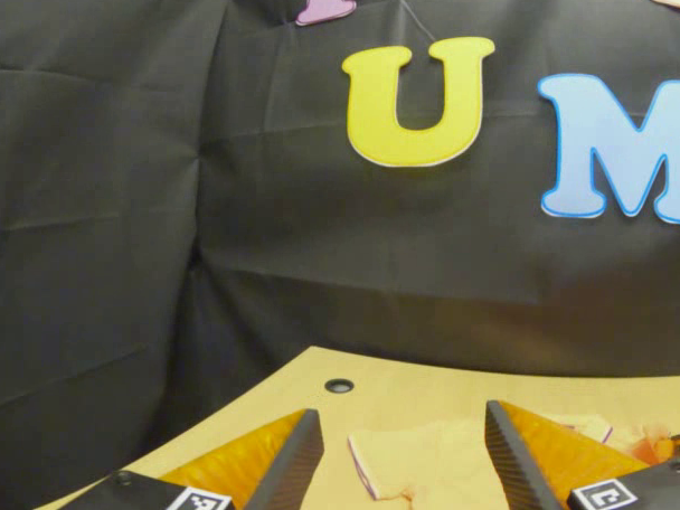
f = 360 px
Input: depth of the spot at pixel (477, 480)
In m, please. Digits only.
Output: 0.352
Input: depth of the spot at pixel (631, 243)
In m, please. Digits only.
Output: 0.510
Input: depth of the spot at pixel (314, 406)
In m, please. Digits only.
Output: 0.573
Input: depth of the spot at pixel (166, 224)
In m, please. Digits only.
Output: 0.940
